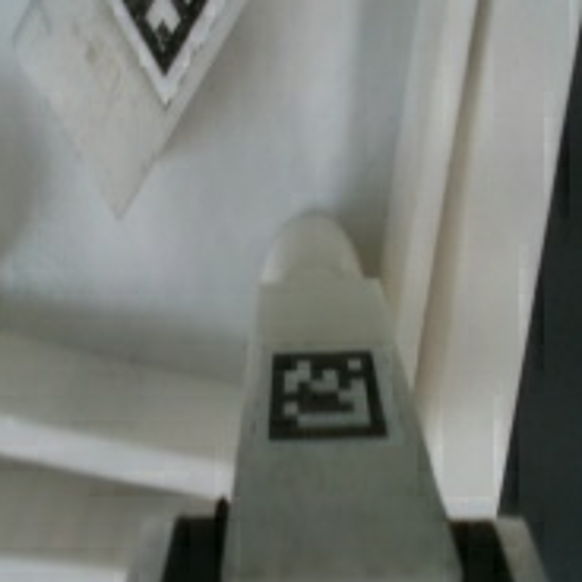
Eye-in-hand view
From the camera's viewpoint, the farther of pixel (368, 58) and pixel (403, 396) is pixel (368, 58).
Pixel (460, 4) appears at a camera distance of 112 millimeters.
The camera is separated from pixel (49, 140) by 143 millimeters.
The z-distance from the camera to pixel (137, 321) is 154 millimeters.
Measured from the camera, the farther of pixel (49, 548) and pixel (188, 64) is pixel (49, 548).
